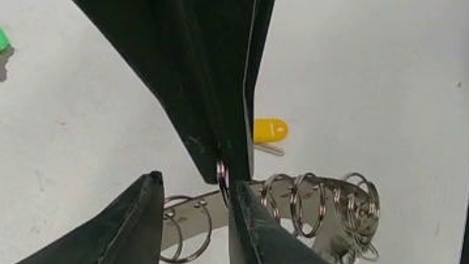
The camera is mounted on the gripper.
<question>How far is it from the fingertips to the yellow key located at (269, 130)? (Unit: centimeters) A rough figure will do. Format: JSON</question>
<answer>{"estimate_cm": 25}</answer>
